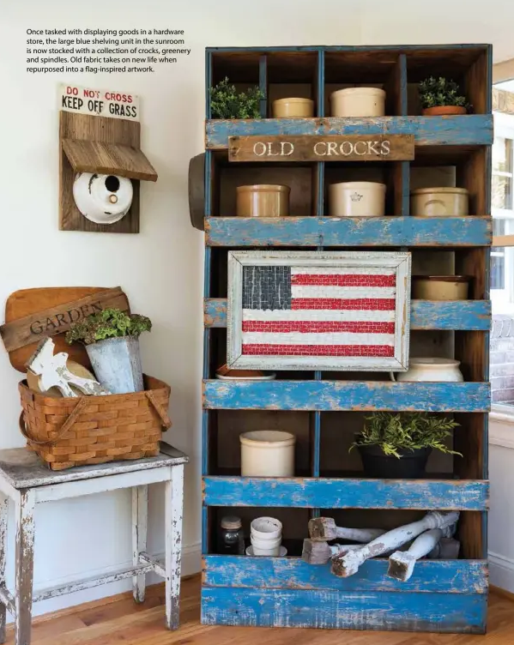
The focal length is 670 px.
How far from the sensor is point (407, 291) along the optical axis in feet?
6.94

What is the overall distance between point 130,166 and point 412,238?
0.97 meters

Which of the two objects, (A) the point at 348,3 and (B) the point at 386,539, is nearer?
(B) the point at 386,539

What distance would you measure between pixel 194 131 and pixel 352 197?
0.74m

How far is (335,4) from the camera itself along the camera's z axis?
2.58 m

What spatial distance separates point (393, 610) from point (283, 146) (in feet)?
4.98

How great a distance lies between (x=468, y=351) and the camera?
7.45 feet

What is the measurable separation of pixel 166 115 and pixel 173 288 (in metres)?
0.64

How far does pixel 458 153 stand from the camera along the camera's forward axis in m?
2.27

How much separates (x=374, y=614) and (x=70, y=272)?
4.98ft

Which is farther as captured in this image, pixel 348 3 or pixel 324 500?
pixel 348 3

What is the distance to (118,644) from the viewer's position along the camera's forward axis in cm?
209

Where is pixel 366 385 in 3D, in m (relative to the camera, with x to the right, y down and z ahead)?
(0.35, 0.20, 2.12)

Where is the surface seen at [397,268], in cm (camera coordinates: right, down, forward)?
(44, -17, 212)

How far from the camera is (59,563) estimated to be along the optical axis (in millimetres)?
2317

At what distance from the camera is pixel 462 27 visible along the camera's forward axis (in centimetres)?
248

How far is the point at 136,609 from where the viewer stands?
7.67ft

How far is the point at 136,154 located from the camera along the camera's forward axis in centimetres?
237

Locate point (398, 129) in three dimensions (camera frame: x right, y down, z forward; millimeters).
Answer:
(443, -606, 2103)

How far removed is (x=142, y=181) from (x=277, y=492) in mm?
1211
